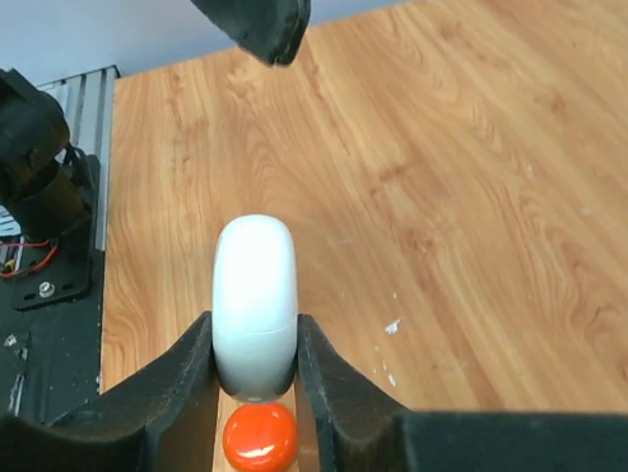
Query: nearer the camera? the surface at (251, 345) or the surface at (325, 114)
Result: the surface at (251, 345)
Query: From where this photo was taken, how far away is the surface at (31, 96)?
Result: 15.2 inches
Query: From the surface at (31, 96), how far is the surface at (251, 345)?
Result: 14.8 inches
Query: Say the depth of the surface at (170, 366).
Result: 3.8 inches
Query: Report the point-to-point distance between the surface at (522, 285) and the surface at (117, 139).
Result: 18.1 inches
Query: How far away from the viewer does the surface at (508, 313) sit?
Result: 14.3 inches
Query: What distance is the surface at (117, 139) from the camera at?
Result: 22.6 inches
Query: Camera distance of the surface at (522, 285)?
Result: 14.9 inches
